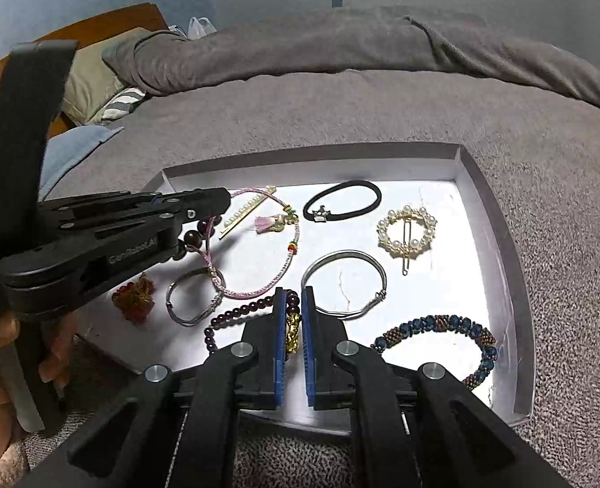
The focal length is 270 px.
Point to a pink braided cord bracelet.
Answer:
(260, 291)

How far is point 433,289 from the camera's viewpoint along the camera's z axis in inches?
5.65

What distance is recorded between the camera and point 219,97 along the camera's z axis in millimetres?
544

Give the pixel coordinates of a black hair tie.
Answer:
(343, 201)

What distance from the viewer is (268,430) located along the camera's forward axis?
4.28 inches

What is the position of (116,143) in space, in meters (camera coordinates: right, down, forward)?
(-0.444, -0.239, 0.526)

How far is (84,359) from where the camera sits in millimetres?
148

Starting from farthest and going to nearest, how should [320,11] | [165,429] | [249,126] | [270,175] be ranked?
[320,11] → [249,126] → [270,175] → [165,429]

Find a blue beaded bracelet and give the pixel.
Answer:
(436, 338)

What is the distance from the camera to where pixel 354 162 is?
215mm

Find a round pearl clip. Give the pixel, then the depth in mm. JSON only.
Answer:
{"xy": [406, 227], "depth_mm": 178}

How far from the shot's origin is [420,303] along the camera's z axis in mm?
140

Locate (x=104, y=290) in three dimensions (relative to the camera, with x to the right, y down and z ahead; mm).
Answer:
(-73, 18, 83)

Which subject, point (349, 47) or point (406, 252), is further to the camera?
point (349, 47)

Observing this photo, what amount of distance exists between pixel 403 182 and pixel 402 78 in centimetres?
35.5

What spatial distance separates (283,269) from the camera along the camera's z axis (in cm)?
17.9

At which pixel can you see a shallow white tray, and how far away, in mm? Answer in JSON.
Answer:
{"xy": [317, 162], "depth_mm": 223}

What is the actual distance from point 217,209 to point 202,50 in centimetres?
88.6

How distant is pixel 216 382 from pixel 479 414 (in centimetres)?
7.1

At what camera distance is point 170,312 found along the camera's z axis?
0.17 metres

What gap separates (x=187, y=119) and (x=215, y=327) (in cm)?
48.0

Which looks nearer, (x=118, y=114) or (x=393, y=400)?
(x=393, y=400)

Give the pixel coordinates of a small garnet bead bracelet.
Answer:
[246,309]
